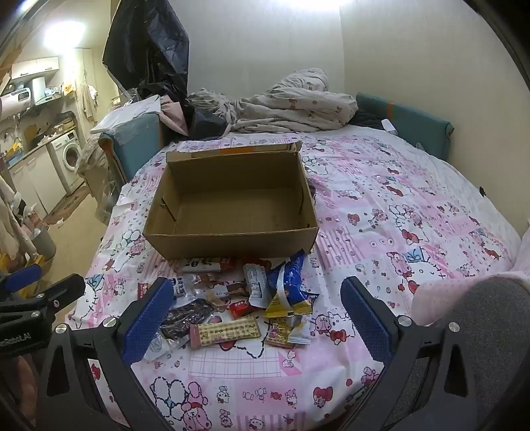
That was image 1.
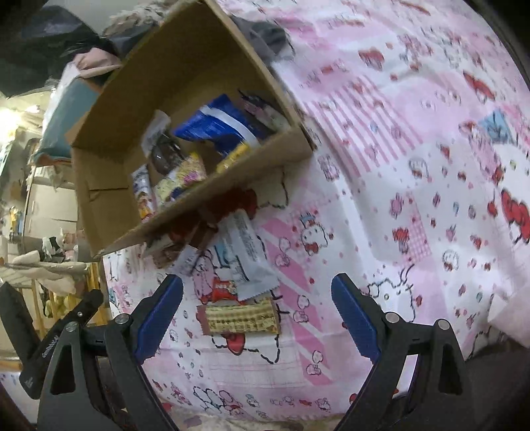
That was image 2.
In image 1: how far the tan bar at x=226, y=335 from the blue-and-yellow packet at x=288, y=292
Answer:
about 104 mm
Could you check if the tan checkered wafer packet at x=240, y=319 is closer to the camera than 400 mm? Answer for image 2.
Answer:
yes
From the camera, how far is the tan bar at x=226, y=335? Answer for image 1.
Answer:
about 243 mm
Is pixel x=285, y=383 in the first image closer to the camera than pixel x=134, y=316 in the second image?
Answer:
no
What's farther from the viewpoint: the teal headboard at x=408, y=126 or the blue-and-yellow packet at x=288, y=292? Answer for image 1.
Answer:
the teal headboard
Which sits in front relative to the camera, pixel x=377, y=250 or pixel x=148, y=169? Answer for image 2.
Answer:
pixel x=377, y=250
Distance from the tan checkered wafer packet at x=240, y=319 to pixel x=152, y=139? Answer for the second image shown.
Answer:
about 260 mm
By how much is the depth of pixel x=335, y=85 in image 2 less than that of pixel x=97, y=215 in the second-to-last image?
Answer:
544 mm
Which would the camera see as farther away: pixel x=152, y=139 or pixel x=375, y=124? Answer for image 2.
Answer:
pixel x=152, y=139
